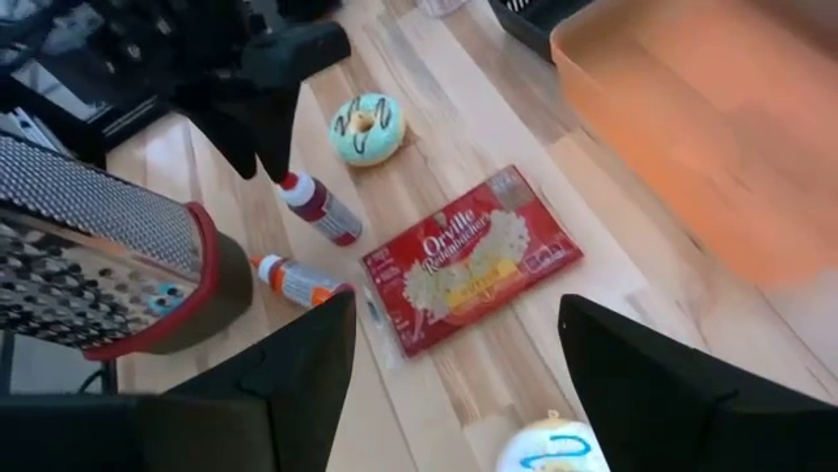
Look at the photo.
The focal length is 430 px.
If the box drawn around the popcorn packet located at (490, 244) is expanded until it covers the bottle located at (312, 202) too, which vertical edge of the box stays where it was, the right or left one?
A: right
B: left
A: right
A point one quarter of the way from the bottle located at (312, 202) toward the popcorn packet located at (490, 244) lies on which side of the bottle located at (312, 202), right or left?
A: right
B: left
A: right
